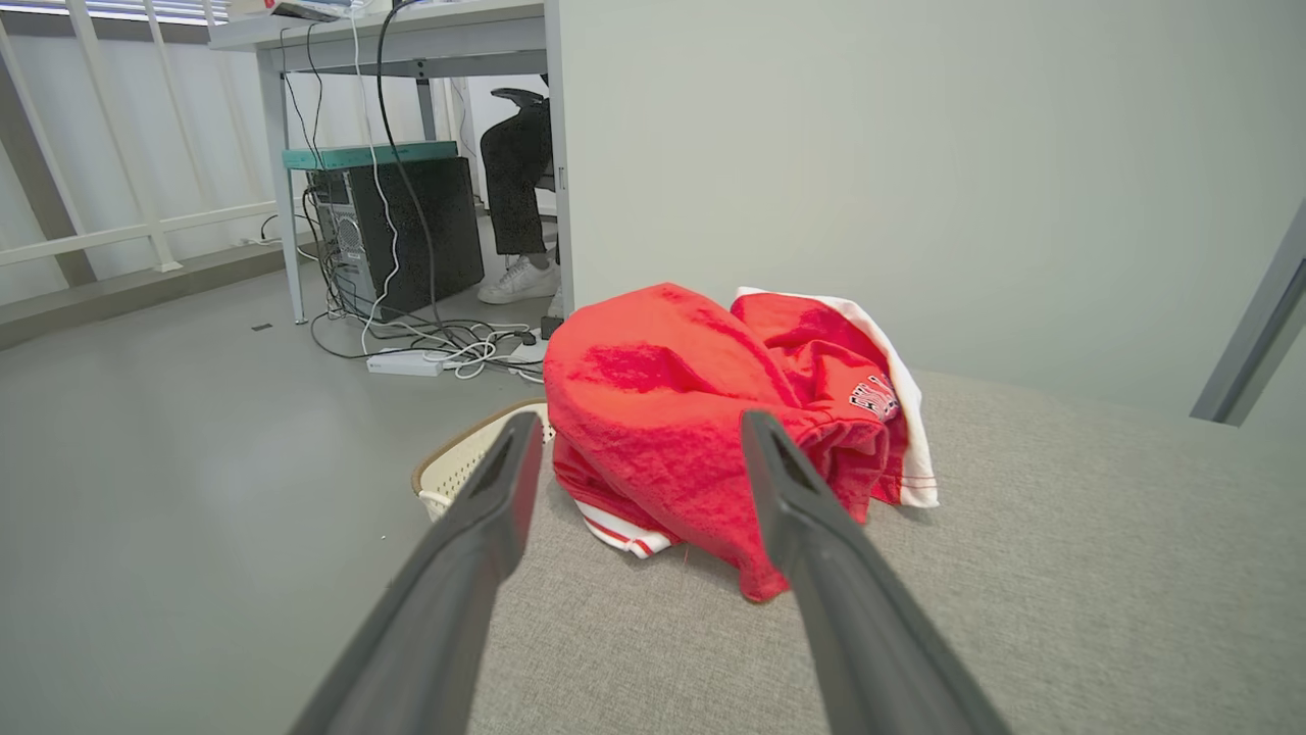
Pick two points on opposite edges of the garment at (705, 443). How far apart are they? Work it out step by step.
True size: about 22.3 cm
Opposite edges: (555, 469), (920, 406)
Apparent size = sqrt((920 - 555)^2 + (469 - 406)^2) = 370 px
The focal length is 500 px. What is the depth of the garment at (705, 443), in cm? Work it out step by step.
Distance = focal length * true size / apparent size = 500 * 22.3 / 370 = 30.1 cm
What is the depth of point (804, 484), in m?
0.087
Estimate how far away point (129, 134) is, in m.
1.551
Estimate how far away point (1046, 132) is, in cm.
58.8
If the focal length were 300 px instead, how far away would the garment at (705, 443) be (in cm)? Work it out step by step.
Distance = focal length * true size / apparent size = 300 * 22.3 / 370 = 18.1 cm
